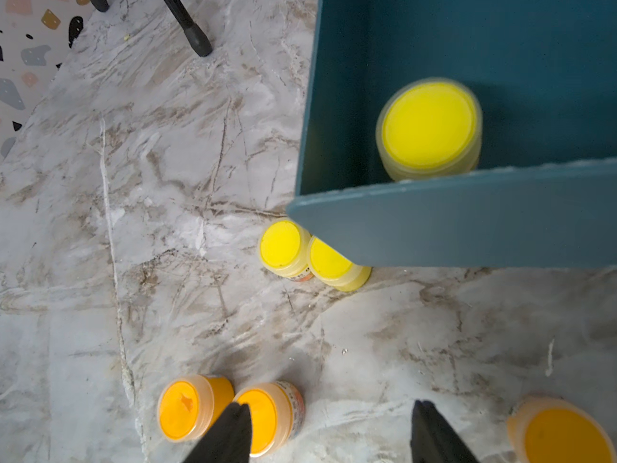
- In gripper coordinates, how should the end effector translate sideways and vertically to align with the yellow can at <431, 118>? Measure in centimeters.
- Go 3.2 cm right and 7.2 cm up.
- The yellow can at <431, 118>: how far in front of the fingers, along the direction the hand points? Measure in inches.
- 1.9 in more.
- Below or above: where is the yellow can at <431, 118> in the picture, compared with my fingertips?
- In the picture, the yellow can at <431, 118> is above the fingertips.
